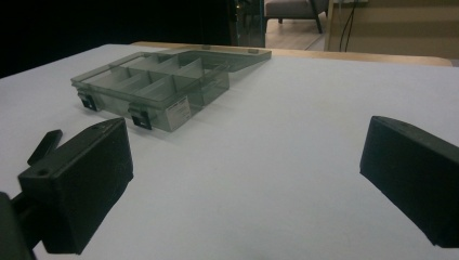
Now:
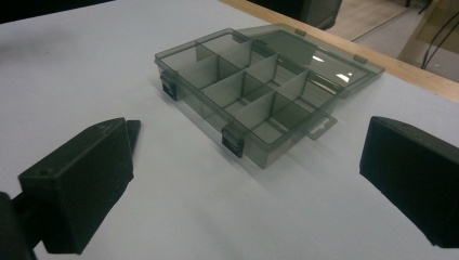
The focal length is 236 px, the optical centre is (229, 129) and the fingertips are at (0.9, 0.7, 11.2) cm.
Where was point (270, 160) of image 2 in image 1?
[173, 121]
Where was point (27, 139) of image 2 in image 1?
out of view
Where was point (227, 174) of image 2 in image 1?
[139, 144]
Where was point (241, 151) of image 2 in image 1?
[150, 124]
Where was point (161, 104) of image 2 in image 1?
[83, 117]
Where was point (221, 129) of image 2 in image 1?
[128, 111]
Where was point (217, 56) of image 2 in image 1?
[126, 69]
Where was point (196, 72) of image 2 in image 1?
[109, 81]
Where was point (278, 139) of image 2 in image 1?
[169, 96]
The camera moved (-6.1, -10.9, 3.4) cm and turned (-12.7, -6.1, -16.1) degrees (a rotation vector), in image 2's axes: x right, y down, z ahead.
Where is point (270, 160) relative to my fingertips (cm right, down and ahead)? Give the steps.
In image 1: (173, 121)
Lens distortion: small
Corrected for the turn = (173, 121) rotated by (12.7, 6.1, 16.1) degrees = (209, 56)
Disparity in y = 56 − 160 = -104 px
Pixels from centre = 56 − 129 = -73 px
Depth = (focal length × move down − pixels from centre × move ahead) / disparity = (236 × (-10.9) − (-73) × 3.4) / (-104) = (-2572.4 − (-248.2)) / (-104) = -2324.2 / (-104) = 22.3 cm
Right of the camera = (x − centre x) × depth / focal length = (270 − 229) × 22.3 / 236 = 3.9 cm
Down from the camera = (y − centre y) × depth / focal length = (160 − 129) × 22.3 / 236 = 2.9 cm
From the fingertips = (right, down, depth) − fingertips = (3.9, 2.9, 22.3) − (0.9, 0.7, 11.2) = (3.0, 2.2, 11.1) cm
Would closing now pinch that exact spot? no
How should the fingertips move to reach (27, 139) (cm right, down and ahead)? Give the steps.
In image 1: out of view, so can't triangulate
Depth by eye ≈ 25.1 cm
Right of the camera ≈ -21.7 cm
Down from the camera ≈ 1.0 cm
From the fingertips = (right, down, depth) − fingertips = (-21.7, 1.0, 25.1) − (0.9, 0.7, 11.2) = (-22.6, 0.3, 13.9) cm
Would closing now pinch that exact spot? no
